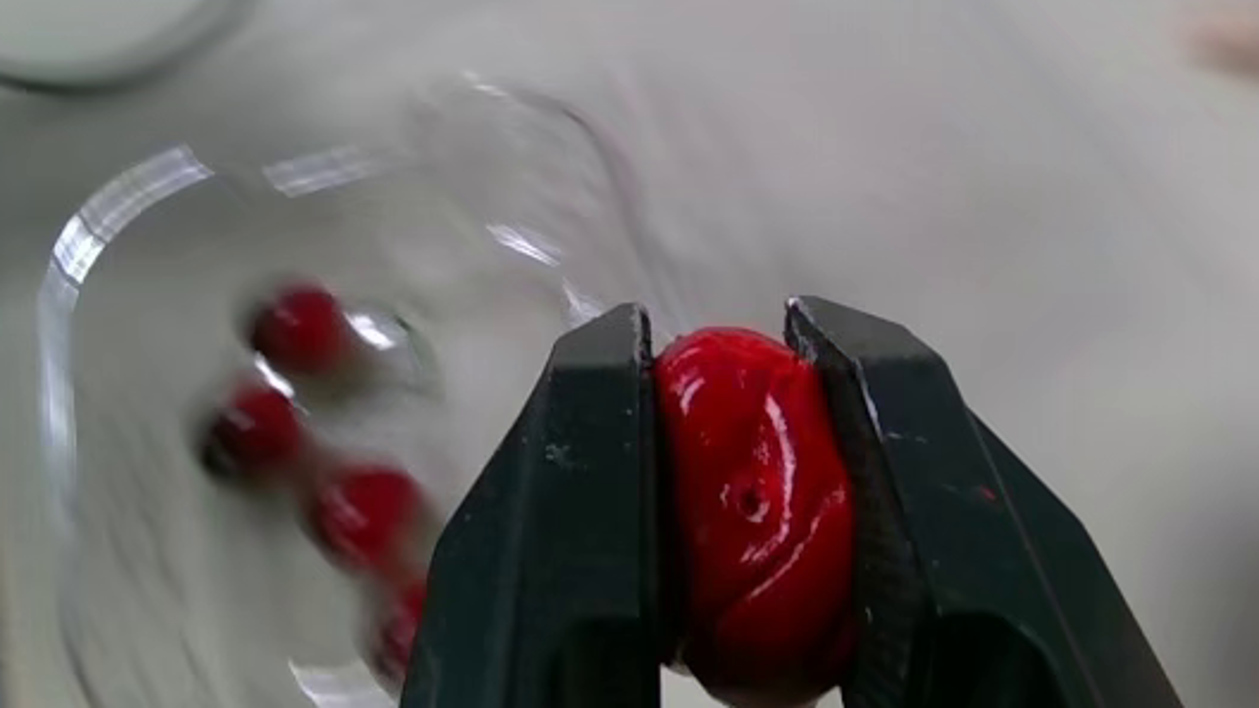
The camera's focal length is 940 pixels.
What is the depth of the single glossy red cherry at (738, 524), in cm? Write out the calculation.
Real size ~ 1.3 cm
Endpoints: (675, 528), (853, 518)
Size in pixels = sqrt((853 - 675)**2 + (528 - 518)**2) = 178 px
Depth = focal length * real size / size in pixels = 940 * 1.3 / 178 = 6.9 cm
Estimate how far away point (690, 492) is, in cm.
7.1
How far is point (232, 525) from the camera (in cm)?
27.3
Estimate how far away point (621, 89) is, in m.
0.349
